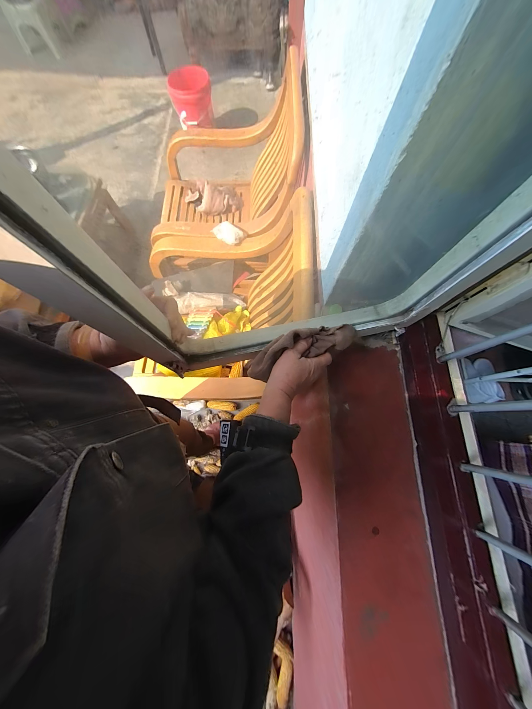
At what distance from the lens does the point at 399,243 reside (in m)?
0.362

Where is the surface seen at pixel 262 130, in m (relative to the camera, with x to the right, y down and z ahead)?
(-0.018, -1.151, 1.148)

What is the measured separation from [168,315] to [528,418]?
2.224m

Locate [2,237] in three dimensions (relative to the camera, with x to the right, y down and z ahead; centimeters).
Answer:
(-14.6, -6.5, 12.4)

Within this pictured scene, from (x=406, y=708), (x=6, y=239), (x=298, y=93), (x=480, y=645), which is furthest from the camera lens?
(x=298, y=93)

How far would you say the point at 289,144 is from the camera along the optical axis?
3.267 feet

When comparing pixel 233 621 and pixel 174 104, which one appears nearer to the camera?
pixel 233 621

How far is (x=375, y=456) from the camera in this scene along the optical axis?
1.485ft

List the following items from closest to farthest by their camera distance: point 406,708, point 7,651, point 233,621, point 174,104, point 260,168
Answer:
point 7,651
point 233,621
point 406,708
point 260,168
point 174,104

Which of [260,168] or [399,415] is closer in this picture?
[399,415]

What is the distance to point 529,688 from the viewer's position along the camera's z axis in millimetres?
341

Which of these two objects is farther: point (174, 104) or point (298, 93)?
point (174, 104)

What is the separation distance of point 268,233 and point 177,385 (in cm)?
71.5

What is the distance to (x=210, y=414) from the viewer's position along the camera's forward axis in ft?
4.469

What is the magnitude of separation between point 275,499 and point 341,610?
0.348 metres

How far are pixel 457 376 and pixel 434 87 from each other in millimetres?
462

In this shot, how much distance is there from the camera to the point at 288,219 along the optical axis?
2.740 feet

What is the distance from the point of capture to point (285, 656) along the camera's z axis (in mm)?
1045

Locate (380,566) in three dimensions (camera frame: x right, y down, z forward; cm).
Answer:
(21.0, 38.9, 41.0)

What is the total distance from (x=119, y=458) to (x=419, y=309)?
18.72 inches

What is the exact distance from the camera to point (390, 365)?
0.515 metres

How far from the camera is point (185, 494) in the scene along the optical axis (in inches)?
9.22

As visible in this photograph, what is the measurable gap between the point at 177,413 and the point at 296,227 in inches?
26.09
